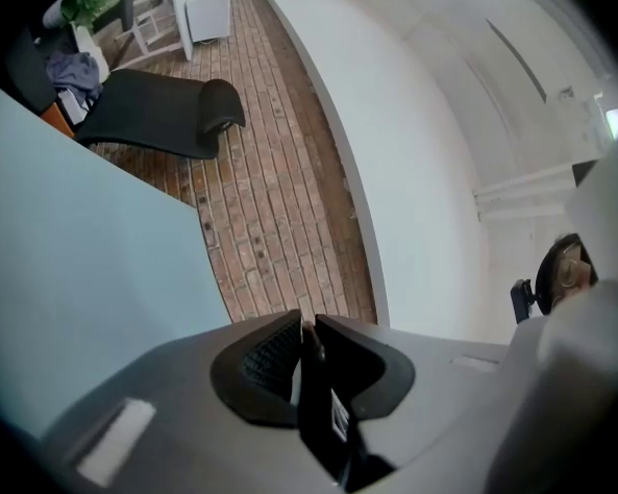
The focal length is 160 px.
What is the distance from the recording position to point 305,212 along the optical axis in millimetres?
684

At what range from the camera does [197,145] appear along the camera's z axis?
0.385 meters

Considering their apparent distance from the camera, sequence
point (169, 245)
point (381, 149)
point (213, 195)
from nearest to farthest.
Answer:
point (169, 245), point (213, 195), point (381, 149)

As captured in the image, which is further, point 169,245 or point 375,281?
point 375,281

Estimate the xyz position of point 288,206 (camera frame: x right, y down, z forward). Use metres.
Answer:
(-0.090, -0.172, 0.659)

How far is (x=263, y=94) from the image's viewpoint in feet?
1.934

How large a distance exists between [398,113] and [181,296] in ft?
4.308

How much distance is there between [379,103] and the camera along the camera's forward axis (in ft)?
2.110

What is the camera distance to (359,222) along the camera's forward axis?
0.723 metres

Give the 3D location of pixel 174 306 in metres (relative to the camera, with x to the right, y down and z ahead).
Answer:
(-0.303, 0.141, 0.284)

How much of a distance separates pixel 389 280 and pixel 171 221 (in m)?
0.830

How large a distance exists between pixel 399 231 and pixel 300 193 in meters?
0.487

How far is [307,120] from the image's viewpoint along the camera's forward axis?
666 millimetres

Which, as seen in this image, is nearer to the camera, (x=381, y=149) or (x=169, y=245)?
(x=169, y=245)

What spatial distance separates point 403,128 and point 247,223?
3.271 ft

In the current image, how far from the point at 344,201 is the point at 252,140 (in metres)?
0.518

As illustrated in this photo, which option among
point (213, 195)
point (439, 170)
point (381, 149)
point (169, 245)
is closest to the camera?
point (169, 245)

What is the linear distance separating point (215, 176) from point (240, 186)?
116 mm

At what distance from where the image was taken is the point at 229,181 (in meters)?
0.580

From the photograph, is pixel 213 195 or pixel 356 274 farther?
pixel 356 274

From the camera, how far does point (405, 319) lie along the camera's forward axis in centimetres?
70.6

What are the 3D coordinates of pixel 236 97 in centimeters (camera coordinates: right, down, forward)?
(-30.1, -61.2, 45.5)

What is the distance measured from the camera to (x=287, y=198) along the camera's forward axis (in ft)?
2.152
